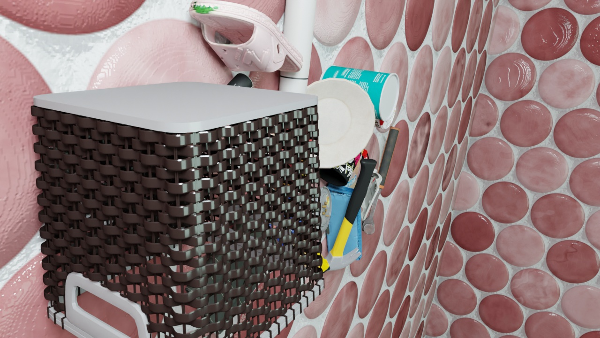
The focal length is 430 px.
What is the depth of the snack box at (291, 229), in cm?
90.1
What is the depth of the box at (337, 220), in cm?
110.1
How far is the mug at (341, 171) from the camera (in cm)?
100.8
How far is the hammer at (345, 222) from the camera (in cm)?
102.7
